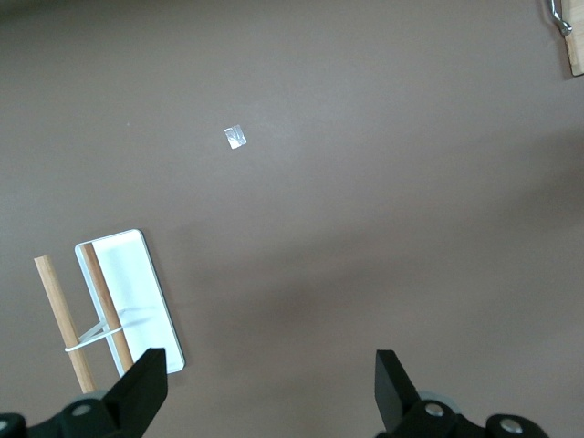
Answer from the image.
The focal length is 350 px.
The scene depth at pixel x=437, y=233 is 546 mm.
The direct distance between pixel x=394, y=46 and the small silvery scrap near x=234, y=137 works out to 269 mm.
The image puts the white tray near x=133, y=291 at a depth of 550 mm.
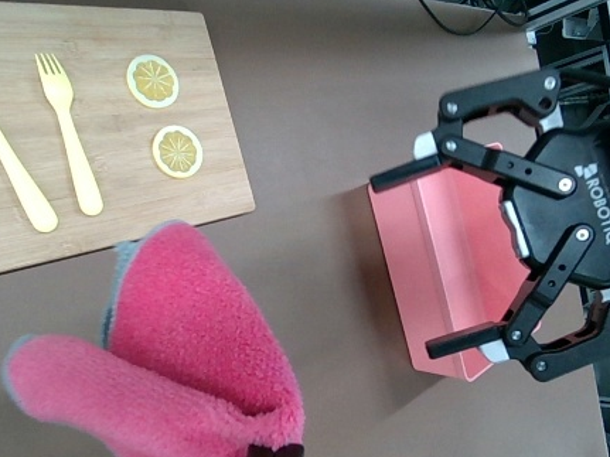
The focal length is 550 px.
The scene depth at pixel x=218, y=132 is 669 mm.
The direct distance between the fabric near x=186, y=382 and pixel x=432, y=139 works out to 178 mm.
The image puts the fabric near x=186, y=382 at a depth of 179 mm.
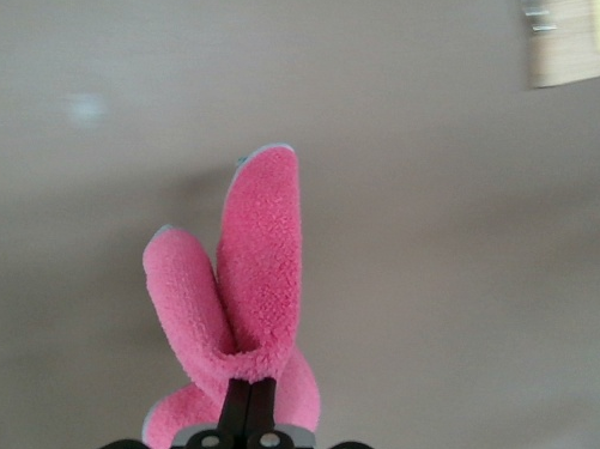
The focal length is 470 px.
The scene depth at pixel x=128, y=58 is 424 mm.
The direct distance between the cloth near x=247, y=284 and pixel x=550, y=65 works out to 532 mm.
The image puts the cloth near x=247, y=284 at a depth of 180 mm.
